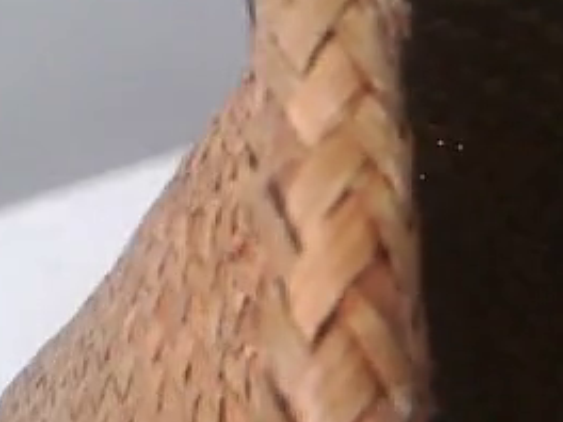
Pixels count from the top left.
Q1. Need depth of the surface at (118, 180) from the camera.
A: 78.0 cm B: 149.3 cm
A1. A: 78.0 cm

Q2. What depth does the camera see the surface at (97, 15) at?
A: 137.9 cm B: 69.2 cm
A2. B: 69.2 cm

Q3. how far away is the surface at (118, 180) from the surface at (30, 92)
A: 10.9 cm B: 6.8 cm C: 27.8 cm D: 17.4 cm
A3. A: 10.9 cm

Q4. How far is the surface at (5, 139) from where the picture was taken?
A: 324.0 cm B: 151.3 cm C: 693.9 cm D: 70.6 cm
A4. D: 70.6 cm

